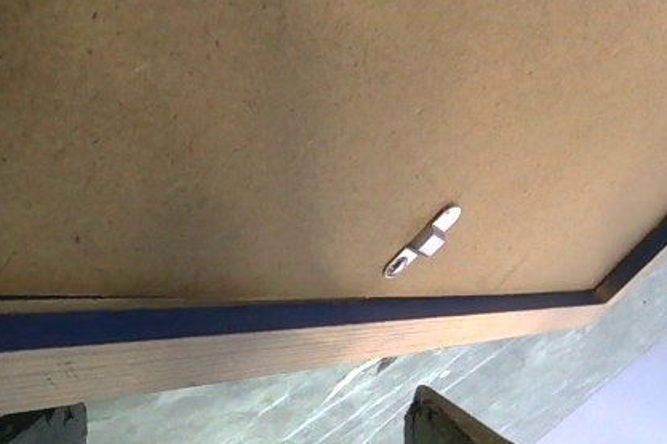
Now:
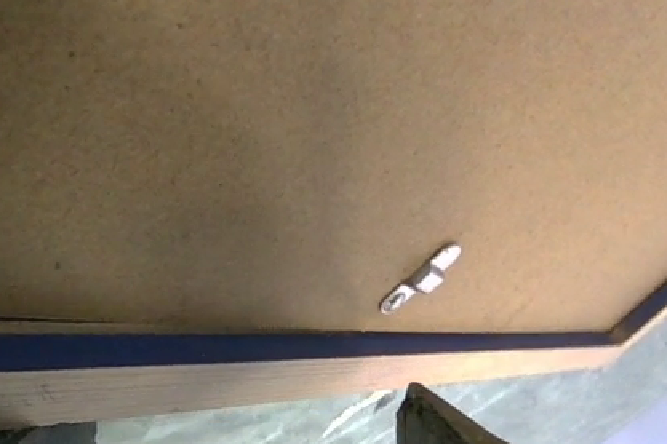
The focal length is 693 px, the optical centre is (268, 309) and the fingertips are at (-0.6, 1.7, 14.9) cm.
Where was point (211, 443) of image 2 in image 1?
[220, 408]
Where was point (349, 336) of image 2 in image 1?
[354, 302]
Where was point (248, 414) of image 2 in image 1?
[257, 379]
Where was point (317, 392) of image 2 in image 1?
[324, 360]
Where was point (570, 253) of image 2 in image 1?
[560, 211]
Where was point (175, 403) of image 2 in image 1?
[191, 377]
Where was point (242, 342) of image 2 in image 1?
[253, 313]
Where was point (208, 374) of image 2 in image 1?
[222, 346]
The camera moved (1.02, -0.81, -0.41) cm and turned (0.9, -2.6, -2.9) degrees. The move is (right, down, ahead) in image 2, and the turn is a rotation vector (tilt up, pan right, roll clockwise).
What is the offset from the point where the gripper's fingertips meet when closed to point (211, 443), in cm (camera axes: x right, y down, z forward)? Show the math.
Match in image 1: (220, 408)
Lens distortion: small
Corrected for the turn = (220, 408) rotated by (-0.9, 2.6, 2.9) degrees = (246, 417)
Parallax in x = 246 - 211 = 35 px
Pixels from centre = 246 - 268 = -22 px
Depth = (focal length × move right - pixels from centre × move ahead) / parallax = (693 × 1.02 - (-22) × (-0.41)) / 35 = (706.86 - 9.02) / 35 = 697.84 / 35 = 19.9 cm
Right of the camera = (x - centre x) × depth / focal length = (211 - 268) × 19.9 / 693 = -1.6 cm
Down from the camera = (y - centre y) × depth / focal length = (443 - 309) × 19.9 / 693 = 3.8 cm
From the fingertips = (right, down, depth) - fingertips = (-1.6, 3.8, 19.9) - (-0.6, 1.7, 14.9) = (-1.0, 2.1, 5.0) cm
If I closed now, would that point be between the fingertips? no
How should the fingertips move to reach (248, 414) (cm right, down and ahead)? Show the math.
Match in image 1: (257, 379)
Lens distortion: small
Corrected for the turn = (257, 379) rotated by (-0.9, 2.6, 2.9) degrees = (285, 390)
Parallax in x = 285 - 248 = 37 px
Pixels from centre = 285 - 268 = 17 px
Depth = (focal length × move right - pixels from centre × move ahead) / parallax = (693 × 1.02 - 17 × (-0.41)) / 37 = (706.86 - (-6.97)) / 37 = 713.83 / 37 = 19.3 cm
Right of the camera = (x - centre x) × depth / focal length = (248 - 268) × 19.3 / 693 = -0.6 cm
Down from the camera = (y - centre y) × depth / focal length = (414 - 309) × 19.3 / 693 = 2.9 cm
From the fingertips = (right, down, depth) - fingertips = (-0.6, 2.9, 19.3) - (-0.6, 1.7, 14.9) = (0.0, 1.2, 4.4) cm
If I closed now, would that point be between the fingertips? no
